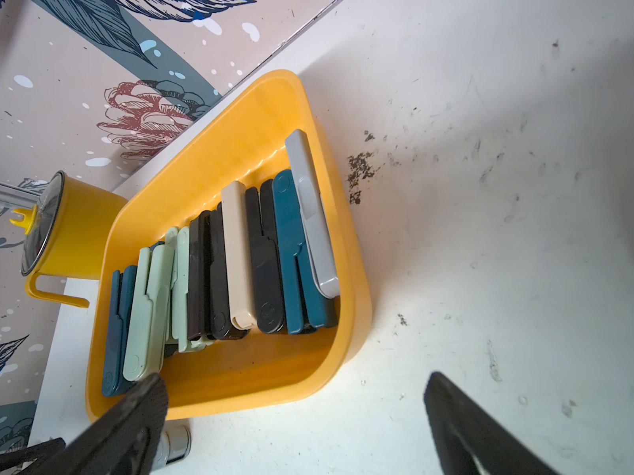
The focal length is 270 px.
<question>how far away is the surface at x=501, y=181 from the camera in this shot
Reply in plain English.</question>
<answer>The surface at x=501, y=181 appears at a camera distance of 18.7 cm.</answer>
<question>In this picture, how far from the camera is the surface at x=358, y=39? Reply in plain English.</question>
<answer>In this image, the depth of the surface at x=358, y=39 is roughly 28.6 cm.</answer>
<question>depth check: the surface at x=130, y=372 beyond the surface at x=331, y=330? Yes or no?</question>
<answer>Yes.</answer>
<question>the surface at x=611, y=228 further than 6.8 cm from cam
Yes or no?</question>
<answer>Yes.</answer>
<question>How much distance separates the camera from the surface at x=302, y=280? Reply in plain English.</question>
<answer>The depth of the surface at x=302, y=280 is 22.0 cm.</answer>
